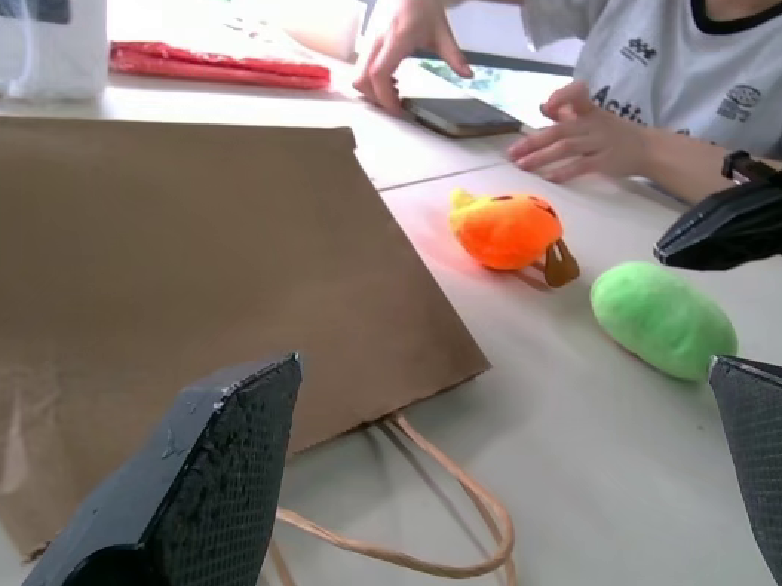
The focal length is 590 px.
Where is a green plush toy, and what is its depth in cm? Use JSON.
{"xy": [664, 318], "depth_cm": 34.5}
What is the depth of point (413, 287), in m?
0.297
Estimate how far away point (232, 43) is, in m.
0.546
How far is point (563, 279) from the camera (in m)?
0.411
